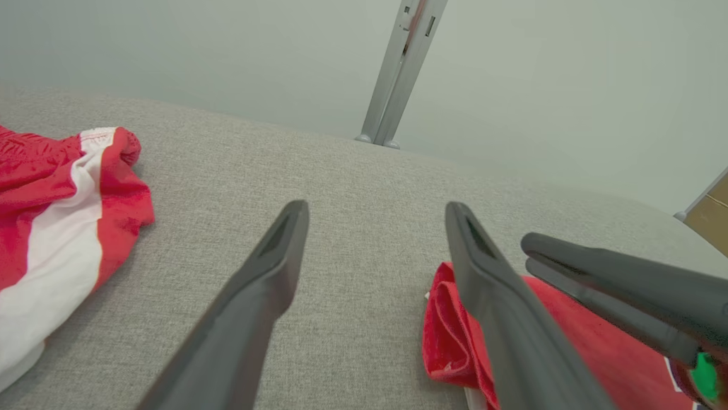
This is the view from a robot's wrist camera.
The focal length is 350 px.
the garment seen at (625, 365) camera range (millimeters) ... 203
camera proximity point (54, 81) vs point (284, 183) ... point (284, 183)
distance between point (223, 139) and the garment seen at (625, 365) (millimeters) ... 367
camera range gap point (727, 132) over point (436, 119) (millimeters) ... 116
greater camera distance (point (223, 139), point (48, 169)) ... point (223, 139)
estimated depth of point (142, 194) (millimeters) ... 245
